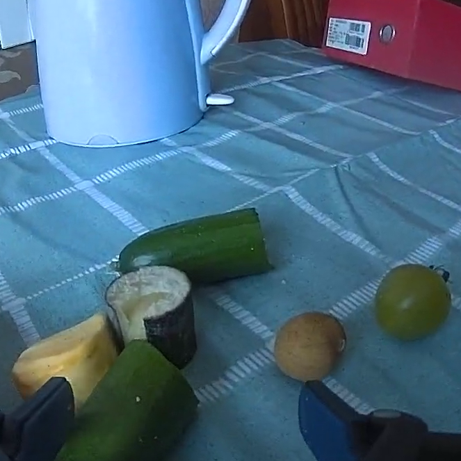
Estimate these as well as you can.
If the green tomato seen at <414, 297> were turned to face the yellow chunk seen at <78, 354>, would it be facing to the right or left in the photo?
Left
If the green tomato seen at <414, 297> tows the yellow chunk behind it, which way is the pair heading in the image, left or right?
Right
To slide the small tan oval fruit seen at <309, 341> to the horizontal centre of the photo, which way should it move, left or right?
Left
